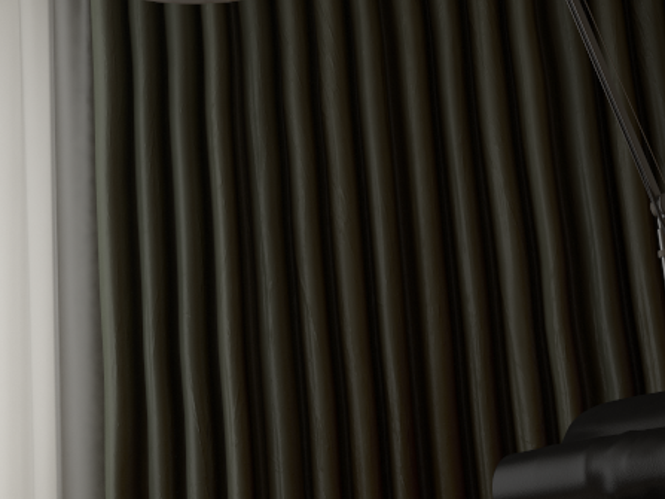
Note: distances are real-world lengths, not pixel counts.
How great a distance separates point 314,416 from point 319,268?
0.35 metres

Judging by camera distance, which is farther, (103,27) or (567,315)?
(103,27)

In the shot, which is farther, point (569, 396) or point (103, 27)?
point (103, 27)

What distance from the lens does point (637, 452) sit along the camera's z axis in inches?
78.9

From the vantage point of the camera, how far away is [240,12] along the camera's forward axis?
3354 millimetres

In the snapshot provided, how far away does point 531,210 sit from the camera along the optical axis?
10.5 feet

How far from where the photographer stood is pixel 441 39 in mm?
3295

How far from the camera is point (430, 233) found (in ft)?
10.4

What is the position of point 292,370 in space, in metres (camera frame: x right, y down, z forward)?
(-0.10, 0.28, 3.09)

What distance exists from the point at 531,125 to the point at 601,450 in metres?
1.29

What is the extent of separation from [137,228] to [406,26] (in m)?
0.84

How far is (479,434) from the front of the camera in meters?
3.09

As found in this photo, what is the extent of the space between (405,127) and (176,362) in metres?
0.81

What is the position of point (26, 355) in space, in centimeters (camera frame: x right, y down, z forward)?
(-73, 25, 309)

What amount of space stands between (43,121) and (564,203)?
1.31 meters

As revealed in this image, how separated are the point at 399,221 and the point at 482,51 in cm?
46

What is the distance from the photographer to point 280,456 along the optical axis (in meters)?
3.02

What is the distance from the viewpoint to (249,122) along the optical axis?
10.7ft

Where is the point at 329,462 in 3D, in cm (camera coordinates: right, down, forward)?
(-1, 49, 302)

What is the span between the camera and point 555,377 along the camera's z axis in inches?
121

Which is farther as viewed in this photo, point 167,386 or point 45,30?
point 45,30
